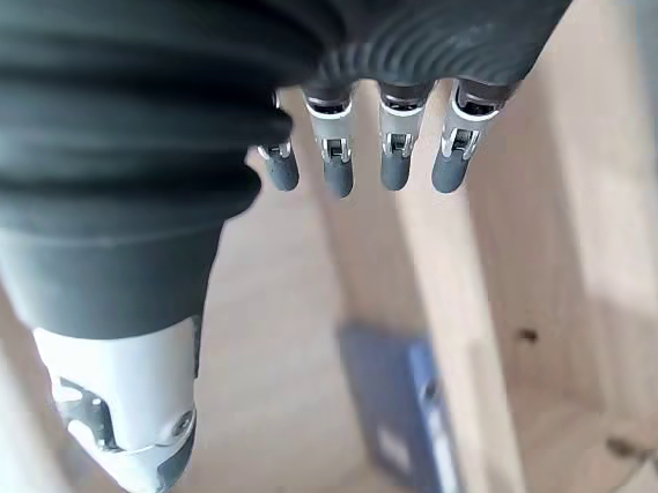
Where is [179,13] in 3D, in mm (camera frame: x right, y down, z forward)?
(-18, -28, 44)

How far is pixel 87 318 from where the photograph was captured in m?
0.07

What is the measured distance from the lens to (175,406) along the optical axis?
0.272ft

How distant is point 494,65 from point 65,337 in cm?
10.7

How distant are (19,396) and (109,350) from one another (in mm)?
211

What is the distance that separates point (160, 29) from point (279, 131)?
2.8 centimetres

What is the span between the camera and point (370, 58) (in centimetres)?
7.6

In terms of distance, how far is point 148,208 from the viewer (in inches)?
2.37

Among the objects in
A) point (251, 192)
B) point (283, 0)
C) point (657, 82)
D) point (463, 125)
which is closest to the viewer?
point (283, 0)

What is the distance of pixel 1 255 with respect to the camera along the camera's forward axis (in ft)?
0.20

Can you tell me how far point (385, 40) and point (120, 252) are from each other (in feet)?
0.21

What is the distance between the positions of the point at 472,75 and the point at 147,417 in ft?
0.36

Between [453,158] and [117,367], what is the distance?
0.493 ft

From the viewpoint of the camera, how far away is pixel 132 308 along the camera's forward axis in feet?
0.23

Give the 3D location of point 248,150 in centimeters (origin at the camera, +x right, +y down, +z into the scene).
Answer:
(-1.5, -1.8, 6.9)

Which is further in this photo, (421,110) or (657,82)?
(657,82)

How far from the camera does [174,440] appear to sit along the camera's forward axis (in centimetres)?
8.5

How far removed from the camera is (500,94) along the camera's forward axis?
0.372 ft

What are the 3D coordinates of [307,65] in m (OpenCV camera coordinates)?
(-0.004, -0.032, 0.066)

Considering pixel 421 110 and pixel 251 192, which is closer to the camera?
pixel 251 192

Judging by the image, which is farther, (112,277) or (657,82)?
(657,82)

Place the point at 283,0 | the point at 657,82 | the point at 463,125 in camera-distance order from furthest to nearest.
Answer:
the point at 657,82
the point at 463,125
the point at 283,0

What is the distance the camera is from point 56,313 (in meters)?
0.07
